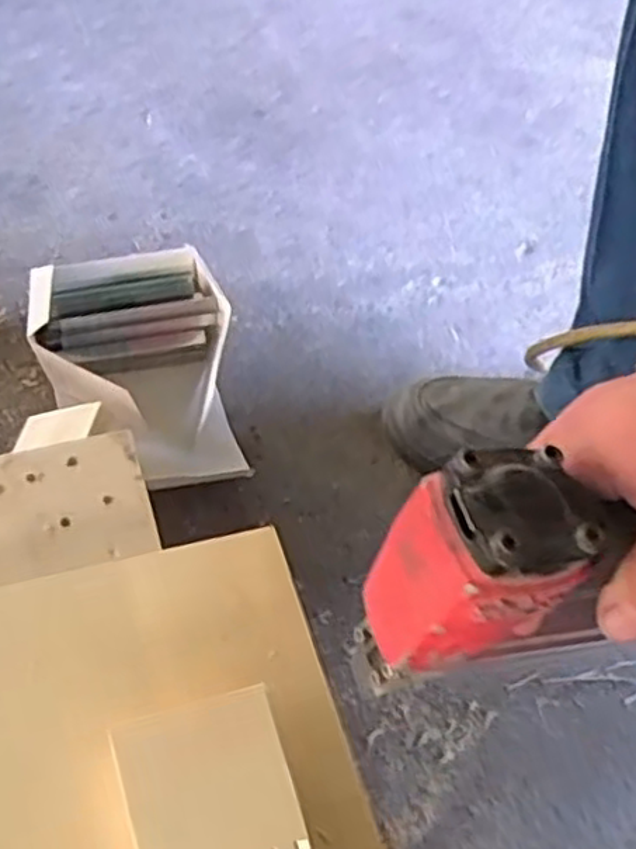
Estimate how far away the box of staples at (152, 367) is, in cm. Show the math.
Edge pixels: (121, 256), (155, 490)
Real span ≈ 17.2 cm
Span in the image = √((155 - 121)² + (490 - 256)²) = 236 px
Focal length ≈ 880 px
Distance from the camera = focal length × real span / span in the image = 880 × 17.2 / 236 = 64.1 cm
